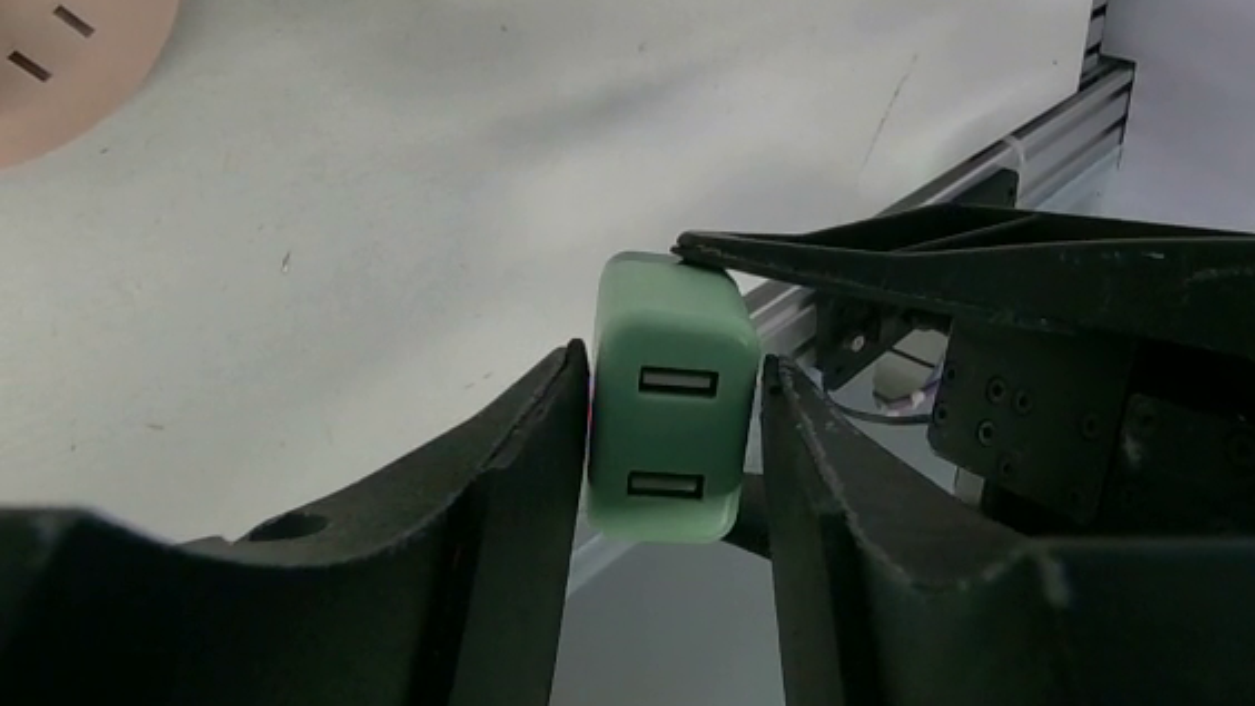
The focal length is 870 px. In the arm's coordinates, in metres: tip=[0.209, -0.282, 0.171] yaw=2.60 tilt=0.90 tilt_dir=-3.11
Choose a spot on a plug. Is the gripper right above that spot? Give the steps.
Plug: pixel (668, 435)
Spot straight below the gripper: (674, 369)
Offset right in the picture: about -0.009 m
Offset up in the picture: about -0.005 m
Picture right, in the arm's axes = (cos(yaw), sin(yaw)) = (cos(2.60), sin(2.60)) = (-0.857, 0.516)
Picture up, in the arm's axes = (-sin(yaw), cos(yaw)) = (-0.516, -0.857)
Move = offset right * picture right + offset up * picture up = -0.009 * (-0.857, 0.516) + (-0.005) * (-0.516, -0.857) = (0.010, 0.000) m
Target = tip + move = (0.209, -0.282) + (0.010, 0.000) = (0.219, -0.282) m
Distance to move = sqrt(0.010^2 + 0.000^2) = 0.010 m
Lined up (within 0.02 m)? 0.010 < 0.02, so yes
